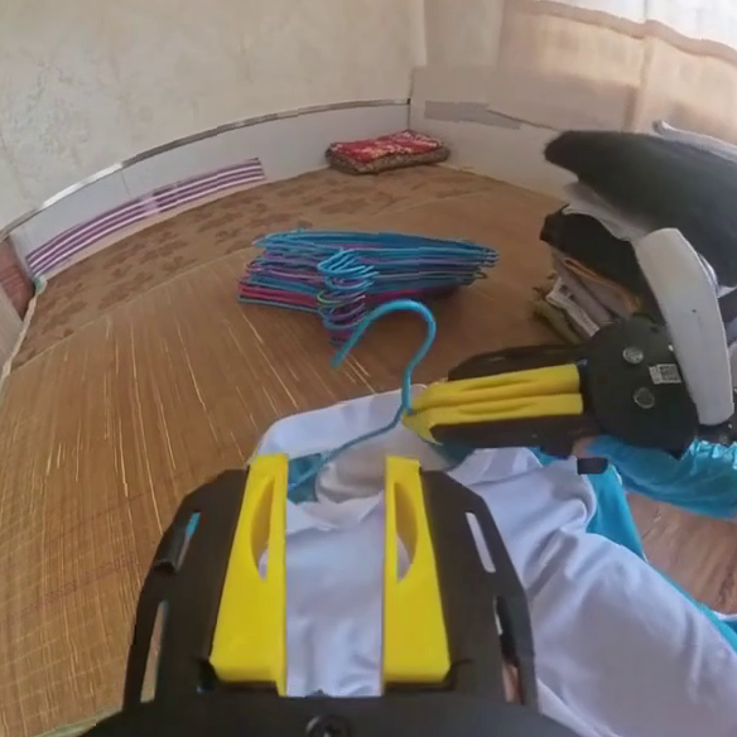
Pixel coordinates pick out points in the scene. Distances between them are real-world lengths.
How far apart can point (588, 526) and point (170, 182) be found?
6.601 feet

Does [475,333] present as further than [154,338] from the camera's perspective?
No

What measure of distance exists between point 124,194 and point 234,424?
164.1 centimetres

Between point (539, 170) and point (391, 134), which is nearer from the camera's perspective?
point (539, 170)

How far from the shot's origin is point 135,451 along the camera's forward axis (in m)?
0.456

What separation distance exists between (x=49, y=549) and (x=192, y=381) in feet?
1.167

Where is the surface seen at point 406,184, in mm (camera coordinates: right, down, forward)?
(171, -796, 1465)

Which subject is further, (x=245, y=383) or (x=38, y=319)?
(x=38, y=319)

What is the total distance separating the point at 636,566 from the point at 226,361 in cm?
64.8

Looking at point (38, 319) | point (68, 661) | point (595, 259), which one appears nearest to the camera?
point (68, 661)

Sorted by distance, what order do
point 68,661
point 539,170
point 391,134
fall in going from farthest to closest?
point 391,134, point 539,170, point 68,661

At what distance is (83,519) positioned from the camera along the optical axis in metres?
0.364

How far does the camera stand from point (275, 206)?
1376 mm

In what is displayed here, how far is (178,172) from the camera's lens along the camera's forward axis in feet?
4.929

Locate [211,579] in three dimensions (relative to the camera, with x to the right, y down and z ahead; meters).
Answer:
(-0.035, 0.046, 0.065)

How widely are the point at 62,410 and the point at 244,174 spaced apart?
5.127 feet

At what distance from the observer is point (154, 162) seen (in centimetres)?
141.6

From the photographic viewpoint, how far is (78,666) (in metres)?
0.210

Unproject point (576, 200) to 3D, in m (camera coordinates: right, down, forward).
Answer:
(0.317, -0.274, 0.482)

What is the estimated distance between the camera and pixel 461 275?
643mm

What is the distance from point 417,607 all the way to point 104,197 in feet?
6.601

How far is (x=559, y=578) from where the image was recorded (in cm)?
27.5

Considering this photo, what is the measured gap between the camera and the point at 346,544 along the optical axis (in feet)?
0.959
